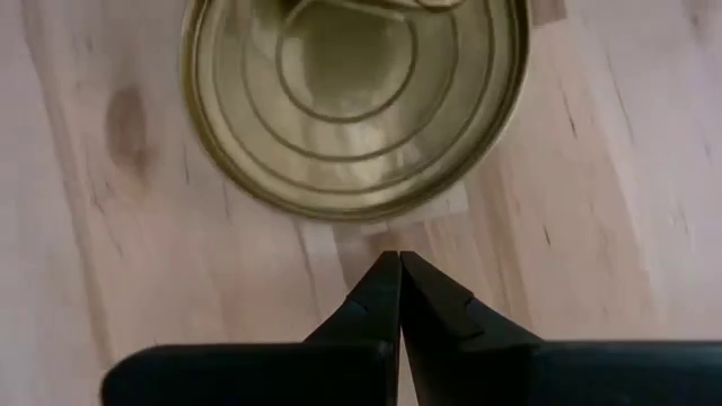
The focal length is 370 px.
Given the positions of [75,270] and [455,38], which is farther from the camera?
[75,270]

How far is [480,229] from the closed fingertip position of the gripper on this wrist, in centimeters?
2.6

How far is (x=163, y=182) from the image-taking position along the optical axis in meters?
0.127

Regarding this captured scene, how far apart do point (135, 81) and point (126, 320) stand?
0.279ft

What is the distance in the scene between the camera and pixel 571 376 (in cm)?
3.6

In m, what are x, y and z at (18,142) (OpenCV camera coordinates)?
(-0.131, -0.023, 0.136)

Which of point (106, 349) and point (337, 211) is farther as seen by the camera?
point (106, 349)

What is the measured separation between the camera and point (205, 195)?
0.125 metres

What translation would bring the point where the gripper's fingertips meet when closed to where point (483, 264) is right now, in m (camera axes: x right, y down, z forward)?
(0.025, 0.000, 0.003)

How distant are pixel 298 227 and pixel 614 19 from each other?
11.7 centimetres

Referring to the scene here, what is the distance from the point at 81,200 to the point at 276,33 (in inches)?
3.72

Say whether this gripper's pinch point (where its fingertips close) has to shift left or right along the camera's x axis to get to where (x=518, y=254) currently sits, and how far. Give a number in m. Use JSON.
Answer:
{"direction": "right", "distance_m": 0.035}

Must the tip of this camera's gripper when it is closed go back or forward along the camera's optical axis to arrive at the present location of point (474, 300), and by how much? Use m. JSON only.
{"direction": "back", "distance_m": 0.036}

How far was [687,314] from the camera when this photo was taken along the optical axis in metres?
0.104

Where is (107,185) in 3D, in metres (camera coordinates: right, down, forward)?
(-0.094, -0.007, 0.130)

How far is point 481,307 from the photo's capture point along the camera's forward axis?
0.232 ft

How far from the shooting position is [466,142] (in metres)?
0.101

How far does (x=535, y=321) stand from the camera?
0.358 ft

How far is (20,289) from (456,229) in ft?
0.517

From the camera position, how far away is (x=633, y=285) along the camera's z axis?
0.348ft

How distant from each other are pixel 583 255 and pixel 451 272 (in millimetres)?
39

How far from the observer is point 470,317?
0.066 metres

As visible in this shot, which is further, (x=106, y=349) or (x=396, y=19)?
(x=106, y=349)

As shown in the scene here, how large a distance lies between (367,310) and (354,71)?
0.232ft

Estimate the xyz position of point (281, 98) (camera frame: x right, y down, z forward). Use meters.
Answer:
(-0.025, -0.031, 0.106)
